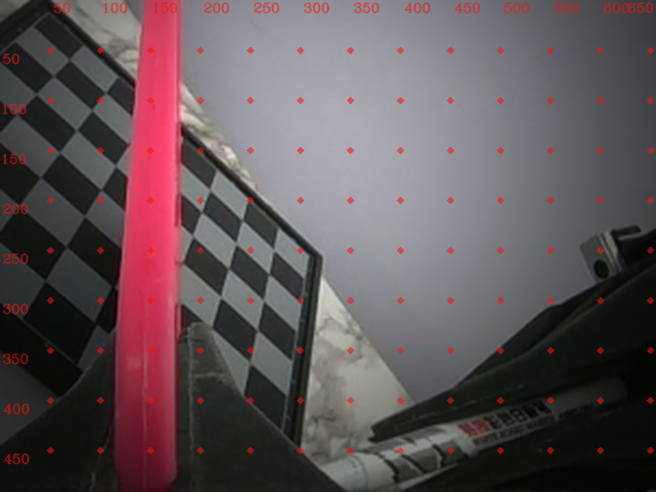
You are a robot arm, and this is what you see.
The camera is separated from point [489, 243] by 30.1 inches.
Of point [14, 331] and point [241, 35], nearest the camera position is point [14, 331].
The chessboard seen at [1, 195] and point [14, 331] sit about 3.5 inches from each other.
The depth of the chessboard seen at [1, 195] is 17.9 inches.
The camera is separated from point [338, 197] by 31.6 inches.
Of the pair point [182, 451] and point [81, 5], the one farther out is point [81, 5].
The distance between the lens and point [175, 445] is 3.5 inches.
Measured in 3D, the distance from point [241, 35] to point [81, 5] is 6.3 inches.
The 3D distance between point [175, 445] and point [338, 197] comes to 28.3 inches.
